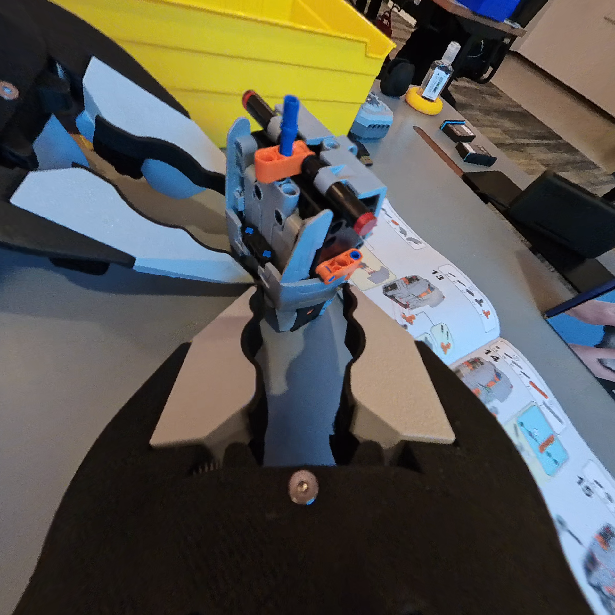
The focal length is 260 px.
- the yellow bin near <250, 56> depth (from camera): 20.3cm.
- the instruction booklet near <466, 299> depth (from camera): 22.1cm.
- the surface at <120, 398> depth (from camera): 13.7cm.
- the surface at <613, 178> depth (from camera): 292.0cm.
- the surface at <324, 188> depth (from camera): 8.9cm.
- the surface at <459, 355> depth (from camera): 19.9cm.
